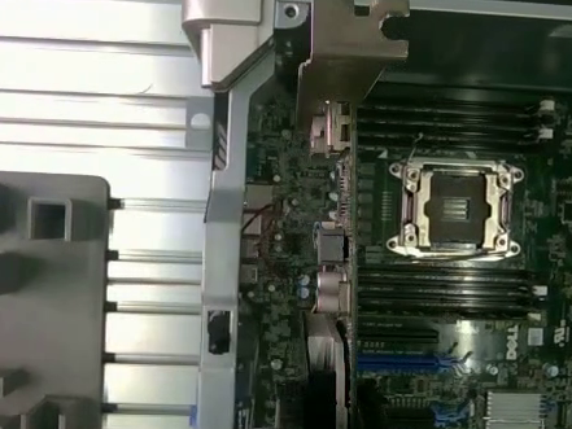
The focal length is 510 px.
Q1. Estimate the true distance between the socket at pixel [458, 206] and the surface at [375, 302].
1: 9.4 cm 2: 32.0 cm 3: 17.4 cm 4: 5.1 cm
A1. 1: 9.4 cm

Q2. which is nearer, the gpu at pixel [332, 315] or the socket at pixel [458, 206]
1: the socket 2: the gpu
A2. 2: the gpu

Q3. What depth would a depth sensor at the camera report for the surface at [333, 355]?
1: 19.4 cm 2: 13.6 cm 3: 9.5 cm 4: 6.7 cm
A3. 2: 13.6 cm

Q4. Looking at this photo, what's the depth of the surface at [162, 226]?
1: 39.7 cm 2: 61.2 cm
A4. 1: 39.7 cm

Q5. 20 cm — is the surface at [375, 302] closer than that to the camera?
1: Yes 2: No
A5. 2: No

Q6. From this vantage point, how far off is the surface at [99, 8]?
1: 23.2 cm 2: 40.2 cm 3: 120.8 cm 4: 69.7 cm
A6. 2: 40.2 cm

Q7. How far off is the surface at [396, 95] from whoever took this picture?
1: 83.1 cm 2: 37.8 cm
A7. 2: 37.8 cm

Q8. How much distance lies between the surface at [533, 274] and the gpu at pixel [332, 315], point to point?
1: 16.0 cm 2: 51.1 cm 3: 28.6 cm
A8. 3: 28.6 cm

